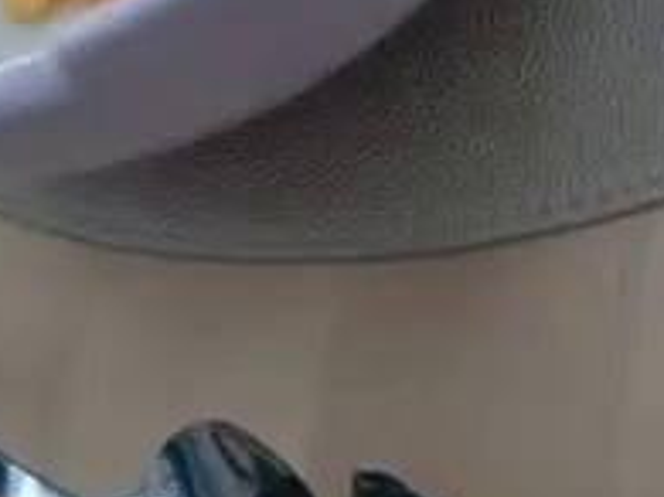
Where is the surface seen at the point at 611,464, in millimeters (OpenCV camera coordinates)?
(43, 34, 176)

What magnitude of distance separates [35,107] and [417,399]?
0.306 ft

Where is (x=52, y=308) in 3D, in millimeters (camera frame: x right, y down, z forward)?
(-53, 11, 204)

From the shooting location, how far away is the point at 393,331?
188mm

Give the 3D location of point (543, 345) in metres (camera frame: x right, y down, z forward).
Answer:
(0.033, 0.016, 0.183)

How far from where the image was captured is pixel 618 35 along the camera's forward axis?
19.1 centimetres

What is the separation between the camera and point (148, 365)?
19.7 centimetres

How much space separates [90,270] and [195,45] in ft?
0.316

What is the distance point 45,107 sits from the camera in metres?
0.114

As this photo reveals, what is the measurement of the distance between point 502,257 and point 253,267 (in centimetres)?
4.3

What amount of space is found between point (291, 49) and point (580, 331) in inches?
2.96

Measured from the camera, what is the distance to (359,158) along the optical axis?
196 millimetres

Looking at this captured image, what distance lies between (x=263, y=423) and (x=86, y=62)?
9.5 centimetres

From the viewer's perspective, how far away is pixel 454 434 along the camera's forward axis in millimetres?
182

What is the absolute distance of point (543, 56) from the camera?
0.634 feet

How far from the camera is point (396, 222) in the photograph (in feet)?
0.628

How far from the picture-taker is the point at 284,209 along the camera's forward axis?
0.645ft

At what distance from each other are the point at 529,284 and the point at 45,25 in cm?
9.4
